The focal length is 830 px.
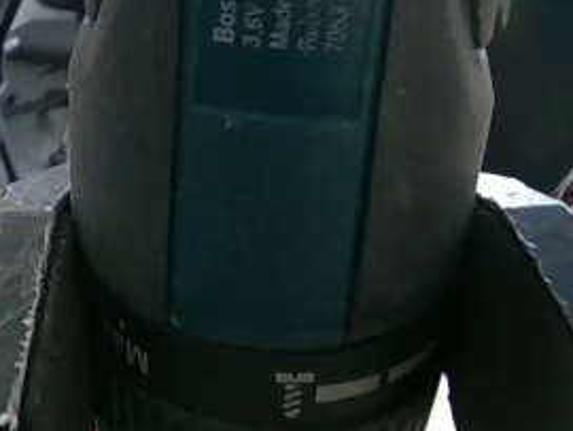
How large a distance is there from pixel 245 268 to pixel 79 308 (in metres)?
0.02

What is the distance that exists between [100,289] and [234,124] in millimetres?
23

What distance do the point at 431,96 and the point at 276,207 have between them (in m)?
0.01

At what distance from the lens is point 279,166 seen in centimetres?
6.5

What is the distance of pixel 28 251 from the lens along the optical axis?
0.232ft

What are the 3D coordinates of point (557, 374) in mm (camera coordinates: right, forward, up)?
(20, 68, -12)

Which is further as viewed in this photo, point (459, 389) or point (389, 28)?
point (459, 389)

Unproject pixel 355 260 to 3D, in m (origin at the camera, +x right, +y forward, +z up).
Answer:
(0.006, 0.070, -0.003)

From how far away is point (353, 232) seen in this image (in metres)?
0.07

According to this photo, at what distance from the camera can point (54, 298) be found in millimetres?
66

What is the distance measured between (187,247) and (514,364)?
2.9 cm

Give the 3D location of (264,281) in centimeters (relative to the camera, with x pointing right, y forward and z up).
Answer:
(-0.2, 7.0, -0.5)

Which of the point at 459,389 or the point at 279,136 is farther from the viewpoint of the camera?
the point at 459,389

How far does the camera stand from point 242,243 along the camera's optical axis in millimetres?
69

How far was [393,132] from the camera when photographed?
0.07 metres

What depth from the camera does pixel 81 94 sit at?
0.07 metres

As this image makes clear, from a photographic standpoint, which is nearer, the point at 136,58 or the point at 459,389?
the point at 136,58

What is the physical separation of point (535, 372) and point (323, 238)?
20mm

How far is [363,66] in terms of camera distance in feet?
0.20

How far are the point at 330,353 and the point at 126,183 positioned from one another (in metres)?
0.02

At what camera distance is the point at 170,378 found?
0.252ft
